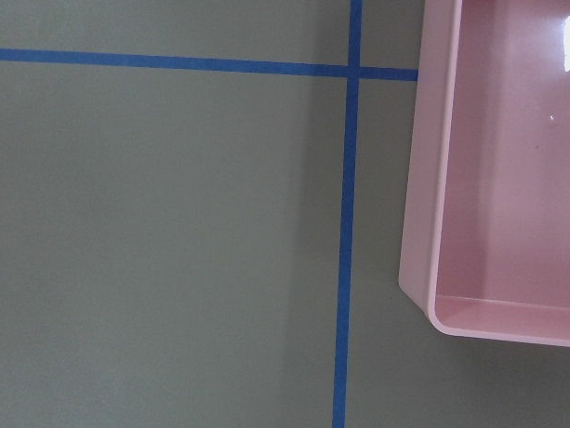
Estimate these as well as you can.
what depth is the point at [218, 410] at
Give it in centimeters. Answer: I'd estimate 34.5 cm.
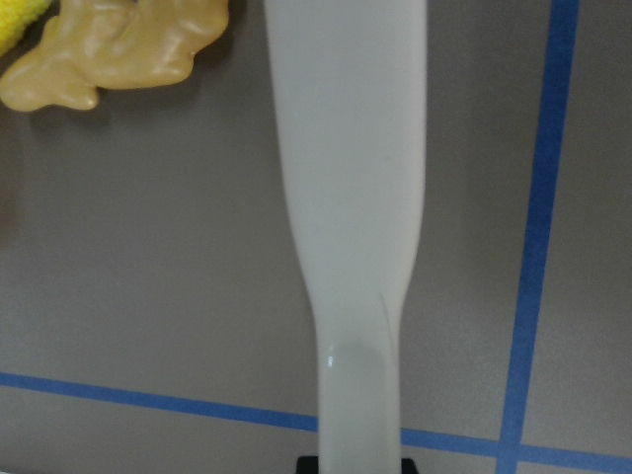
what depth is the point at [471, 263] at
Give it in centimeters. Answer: I'd estimate 21.2 cm.
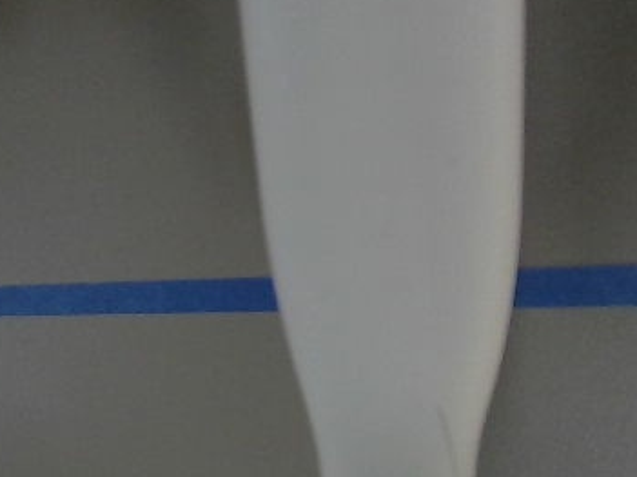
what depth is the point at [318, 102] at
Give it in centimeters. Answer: I'd estimate 13.0 cm.
